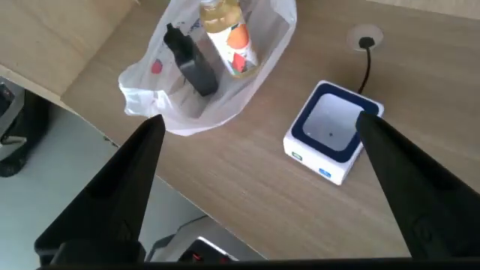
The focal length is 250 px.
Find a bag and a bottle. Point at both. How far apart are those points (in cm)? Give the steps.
Bag: pixel (159, 92), depth ≈ 36.1 cm
Bottle: pixel (222, 19), depth ≈ 35.0 cm
Difference across the image ≈ 13.9 cm
Depth difference = 36.1 − 35.0 = 1.1 cm
Straight-line distance = √(difference across the image² + depth difference²) = √(13.9² + 1.1²) = 13.9 cm
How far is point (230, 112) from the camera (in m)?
0.40
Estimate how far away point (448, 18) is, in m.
0.40
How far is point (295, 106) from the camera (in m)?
0.41
